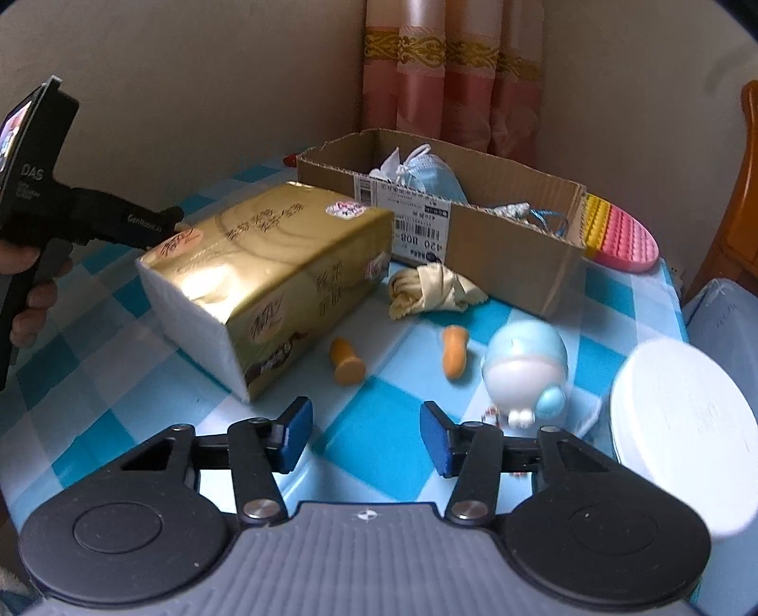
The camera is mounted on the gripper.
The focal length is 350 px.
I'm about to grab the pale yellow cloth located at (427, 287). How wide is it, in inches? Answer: Maybe 1.2 in.
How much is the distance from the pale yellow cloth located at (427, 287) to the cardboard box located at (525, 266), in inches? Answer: They're about 2.8 in apart.
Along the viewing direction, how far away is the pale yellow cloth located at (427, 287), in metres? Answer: Its depth is about 0.216 m.
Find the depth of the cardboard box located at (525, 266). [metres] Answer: The cardboard box located at (525, 266) sits about 0.217 m away.
